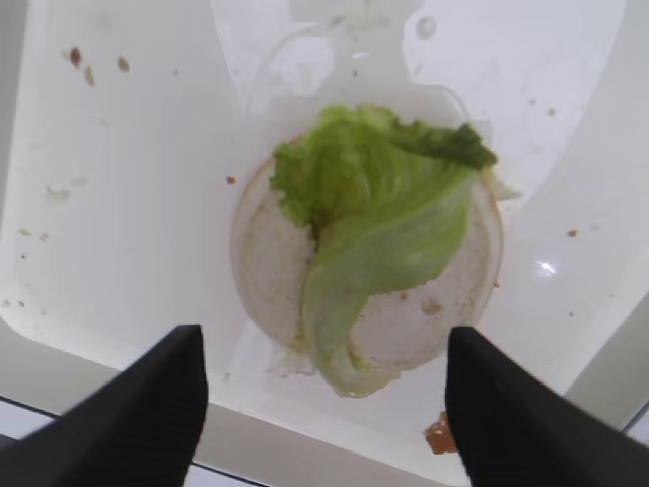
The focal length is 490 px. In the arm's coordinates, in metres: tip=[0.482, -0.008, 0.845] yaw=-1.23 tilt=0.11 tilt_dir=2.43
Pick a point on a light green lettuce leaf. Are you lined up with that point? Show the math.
Light green lettuce leaf: pixel (376, 237)
Where the gripper would land: (339, 274)
Gap right in the picture ≈ 0.010 m
Gap up in the picture ≈ 0.014 m
Picture right, in the arm's axes = (cos(yaw), sin(yaw)) = (cos(-1.23), sin(-1.23)) = (0.334, -0.942)
Picture up, in the arm's axes = (-sin(yaw), cos(yaw)) = (0.942, 0.334)
Move = gap right × picture right + gap up × picture up = 0.010 × (0.334, -0.942) + 0.014 × (0.942, 0.334) = (0.017, -0.005) m
Target = tip + move = (0.482, -0.008) + (0.017, -0.005) = (0.499, -0.013) m
Distance to move = √(0.017² + (-0.005)²) = 0.018 m
Lined up (within 0.02 m)? 0.018 < 0.02, so yes
